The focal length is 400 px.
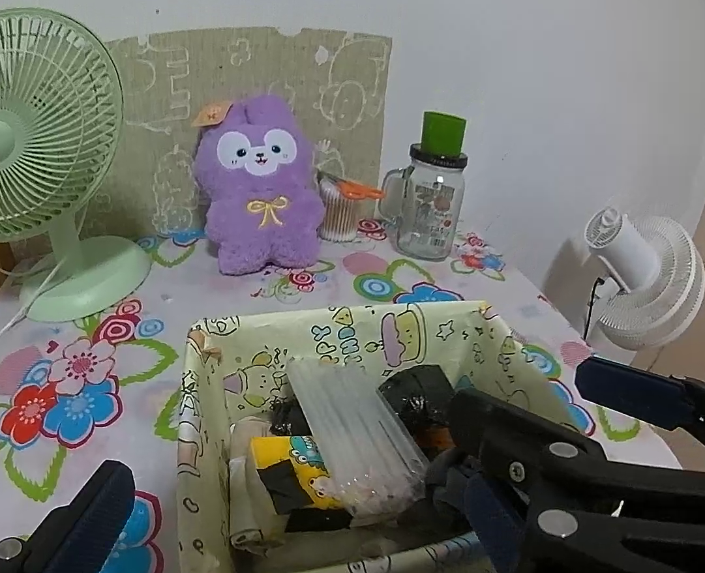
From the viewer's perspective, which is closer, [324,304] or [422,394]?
[422,394]

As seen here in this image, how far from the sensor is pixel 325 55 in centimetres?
47.2

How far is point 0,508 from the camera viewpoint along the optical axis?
16.4 cm

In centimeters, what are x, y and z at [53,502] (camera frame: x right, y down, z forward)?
(-20.0, 14.0, 18.5)

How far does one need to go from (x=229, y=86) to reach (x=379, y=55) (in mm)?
205

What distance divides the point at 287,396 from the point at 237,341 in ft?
0.173

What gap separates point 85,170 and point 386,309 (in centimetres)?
27.7

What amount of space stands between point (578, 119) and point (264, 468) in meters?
0.791

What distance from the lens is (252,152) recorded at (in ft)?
1.396

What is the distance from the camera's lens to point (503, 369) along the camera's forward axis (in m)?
0.239

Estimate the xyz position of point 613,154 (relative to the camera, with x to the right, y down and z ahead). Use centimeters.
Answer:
(57.1, -30.8, 70.7)

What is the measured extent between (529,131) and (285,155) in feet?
1.469

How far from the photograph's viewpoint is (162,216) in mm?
514

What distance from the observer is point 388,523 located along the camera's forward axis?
18.0 centimetres

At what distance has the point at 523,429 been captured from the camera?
93 millimetres

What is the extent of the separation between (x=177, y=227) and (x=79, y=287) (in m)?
0.191

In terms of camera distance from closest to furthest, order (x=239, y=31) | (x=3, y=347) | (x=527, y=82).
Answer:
1. (x=3, y=347)
2. (x=239, y=31)
3. (x=527, y=82)

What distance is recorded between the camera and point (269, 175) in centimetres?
42.7

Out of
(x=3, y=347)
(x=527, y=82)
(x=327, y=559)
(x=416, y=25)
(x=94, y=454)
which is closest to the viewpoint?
(x=327, y=559)

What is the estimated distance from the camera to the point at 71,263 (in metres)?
0.372

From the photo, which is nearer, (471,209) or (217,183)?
(217,183)

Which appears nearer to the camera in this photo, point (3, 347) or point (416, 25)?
point (3, 347)

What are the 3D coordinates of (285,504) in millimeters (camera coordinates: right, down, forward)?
(-27, 93, 152)
